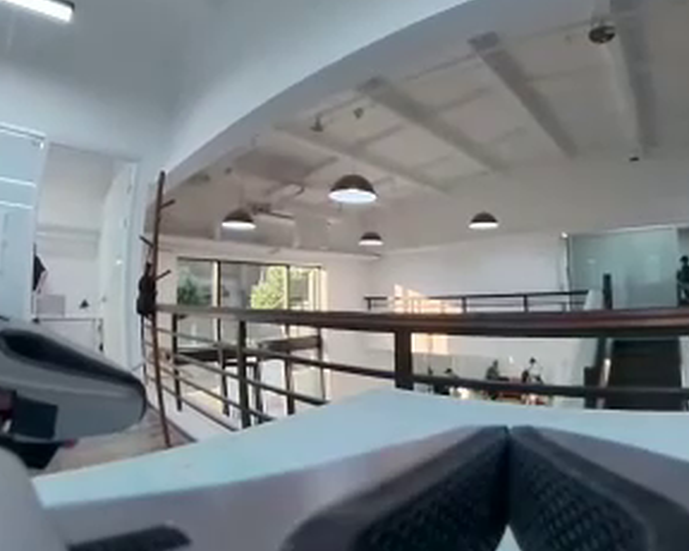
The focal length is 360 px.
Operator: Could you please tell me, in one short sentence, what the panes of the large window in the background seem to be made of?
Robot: They seem to be made of glass.
Operator: please estimate depth for the surface at (431, 420)
I need it in centimeters. Digits only.
Robot: 84
Operator: delta depth the surface at (350, 22) vs the surface at (441, 413) (centimeters)? Digits only.
Robot: 72
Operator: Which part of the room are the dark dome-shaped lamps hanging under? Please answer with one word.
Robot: Ceiling
Operator: does the surface at (178, 209) sit closer to the lens than the dark railing at (520, 322) does
(Y/N)
Robot: N
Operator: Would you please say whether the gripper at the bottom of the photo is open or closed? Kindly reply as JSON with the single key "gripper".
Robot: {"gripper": "closed"}
